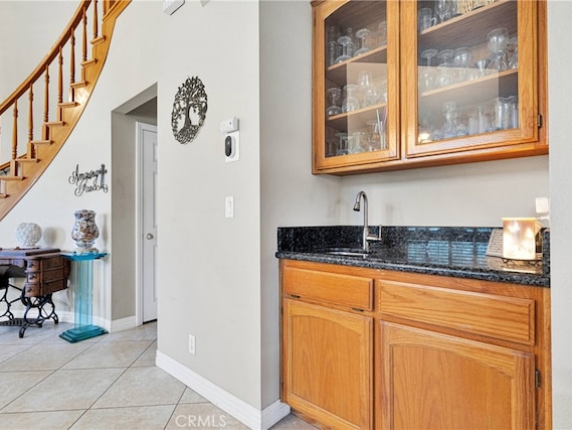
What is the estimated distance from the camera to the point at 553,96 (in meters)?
0.88

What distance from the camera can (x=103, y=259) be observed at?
10.5 feet

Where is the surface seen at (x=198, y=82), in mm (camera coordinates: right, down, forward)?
(-547, -831, 2043)

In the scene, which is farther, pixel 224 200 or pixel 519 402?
pixel 224 200

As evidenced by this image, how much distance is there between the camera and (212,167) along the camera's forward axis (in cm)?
193

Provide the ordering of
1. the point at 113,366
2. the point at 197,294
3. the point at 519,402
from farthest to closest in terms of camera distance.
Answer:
the point at 113,366 → the point at 197,294 → the point at 519,402

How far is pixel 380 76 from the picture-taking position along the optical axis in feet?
5.65

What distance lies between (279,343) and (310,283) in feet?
1.36

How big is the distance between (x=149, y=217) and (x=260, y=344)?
7.48 ft

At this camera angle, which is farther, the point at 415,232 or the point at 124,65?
the point at 124,65

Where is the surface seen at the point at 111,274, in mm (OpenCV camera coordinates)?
(-1669, 566, 3139)

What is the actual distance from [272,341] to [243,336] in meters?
0.16

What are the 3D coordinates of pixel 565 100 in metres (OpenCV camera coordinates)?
(0.76, -0.31, 0.86)

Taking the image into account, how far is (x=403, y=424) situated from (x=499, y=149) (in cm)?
121

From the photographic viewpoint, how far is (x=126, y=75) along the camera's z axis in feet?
9.76

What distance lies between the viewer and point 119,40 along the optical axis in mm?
3092

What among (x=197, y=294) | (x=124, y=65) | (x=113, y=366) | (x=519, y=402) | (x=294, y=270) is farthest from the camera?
(x=124, y=65)

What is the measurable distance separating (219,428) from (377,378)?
0.89m

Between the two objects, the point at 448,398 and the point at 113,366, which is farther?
the point at 113,366

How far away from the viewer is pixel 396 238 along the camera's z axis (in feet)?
6.45

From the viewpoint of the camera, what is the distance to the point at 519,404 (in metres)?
1.04

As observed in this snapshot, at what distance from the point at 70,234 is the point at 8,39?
124 inches

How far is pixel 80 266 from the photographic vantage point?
3304 millimetres
